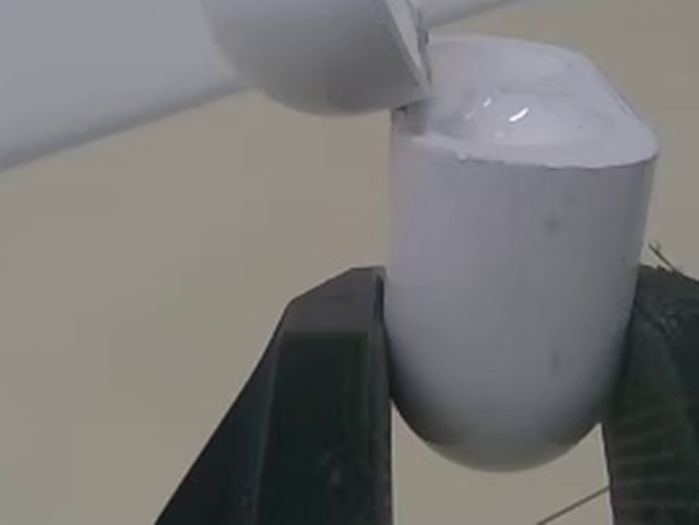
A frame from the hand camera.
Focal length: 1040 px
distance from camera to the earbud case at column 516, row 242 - 0.08 m
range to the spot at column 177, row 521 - 0.07 m
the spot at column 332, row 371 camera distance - 0.07 m
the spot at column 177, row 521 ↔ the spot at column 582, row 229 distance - 0.03 m
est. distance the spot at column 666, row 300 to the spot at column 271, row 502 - 0.03 m
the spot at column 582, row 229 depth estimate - 0.08 m
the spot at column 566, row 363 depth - 0.08 m
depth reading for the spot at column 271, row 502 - 0.07 m
